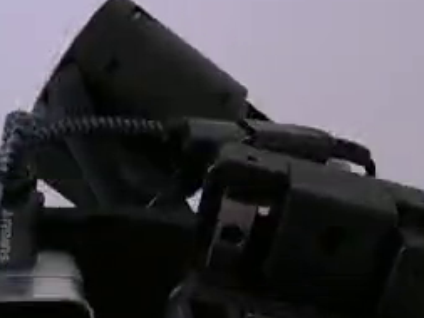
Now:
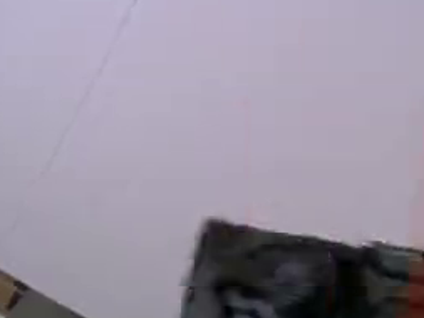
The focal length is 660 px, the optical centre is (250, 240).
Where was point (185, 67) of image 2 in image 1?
hidden
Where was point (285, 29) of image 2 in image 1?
[232, 63]
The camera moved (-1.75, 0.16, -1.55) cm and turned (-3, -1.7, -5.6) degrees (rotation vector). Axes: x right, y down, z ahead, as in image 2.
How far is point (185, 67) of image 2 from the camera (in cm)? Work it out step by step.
In image 1: hidden, so can't triangulate
Depth by eye ≈ 79.3 cm
